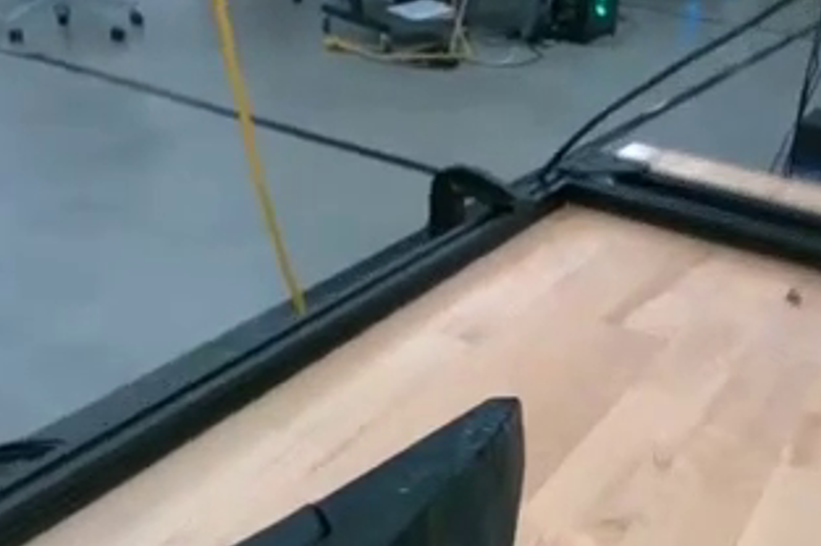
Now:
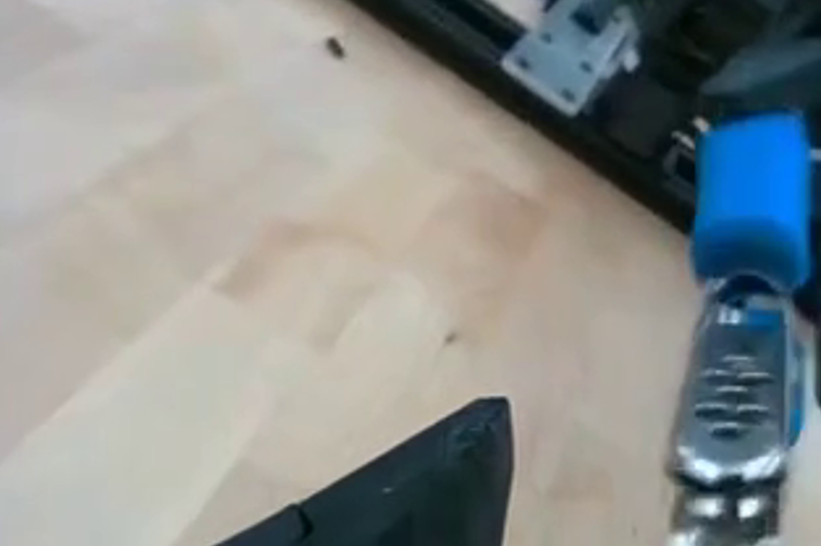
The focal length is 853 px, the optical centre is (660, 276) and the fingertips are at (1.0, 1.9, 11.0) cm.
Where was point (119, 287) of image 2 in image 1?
[737, 474]
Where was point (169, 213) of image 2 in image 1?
[746, 425]
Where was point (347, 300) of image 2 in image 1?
out of view
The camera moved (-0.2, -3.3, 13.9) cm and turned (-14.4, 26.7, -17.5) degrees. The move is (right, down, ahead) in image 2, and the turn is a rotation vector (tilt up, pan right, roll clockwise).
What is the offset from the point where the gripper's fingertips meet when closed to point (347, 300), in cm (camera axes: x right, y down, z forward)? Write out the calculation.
In image 1: out of view, so can't triangulate
Estimated depth ~ 31.5 cm
Right of the camera = (x - centre x) * depth / focal length = (347 - 660) * 31.5 / 853 = -11.6 cm
Down from the camera = (y - centre y) * depth / focal length = (300 - 276) * 31.5 / 853 = 0.9 cm
From the fingertips = (right, down, depth) - fingertips = (-11.6, 0.9, 31.5) - (1.0, 1.9, 11.0) = (-12.6, -1.0, 20.5) cm
Would closing now pinch that exact spot? no
